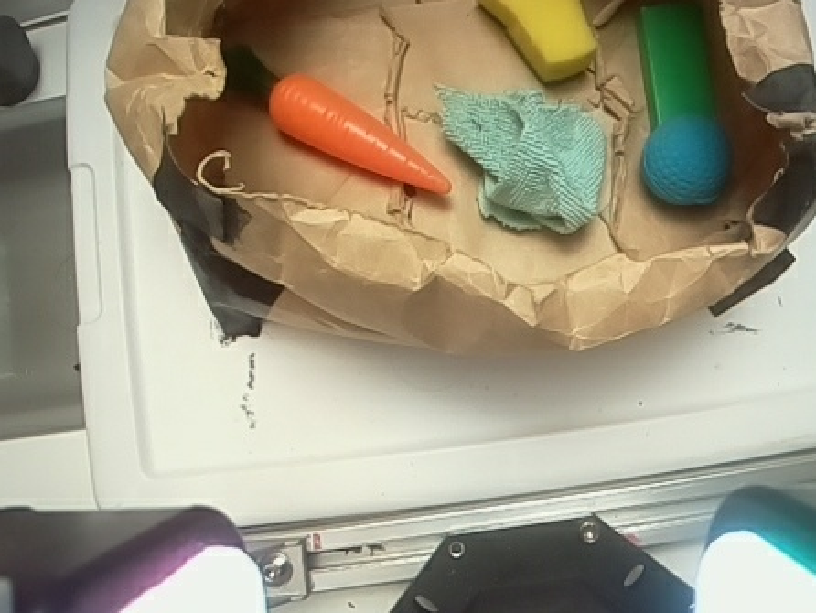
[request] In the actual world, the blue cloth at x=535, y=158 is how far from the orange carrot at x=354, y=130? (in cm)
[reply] 8.5 cm.
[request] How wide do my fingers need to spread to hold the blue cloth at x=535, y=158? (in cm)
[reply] 6.3 cm.
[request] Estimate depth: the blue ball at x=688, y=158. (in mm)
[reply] 264 mm.
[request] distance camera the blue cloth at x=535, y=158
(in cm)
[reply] 26.1 cm.
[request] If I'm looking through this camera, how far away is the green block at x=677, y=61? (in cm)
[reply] 28.3 cm.
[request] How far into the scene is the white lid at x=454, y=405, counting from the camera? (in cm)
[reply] 29.2 cm.
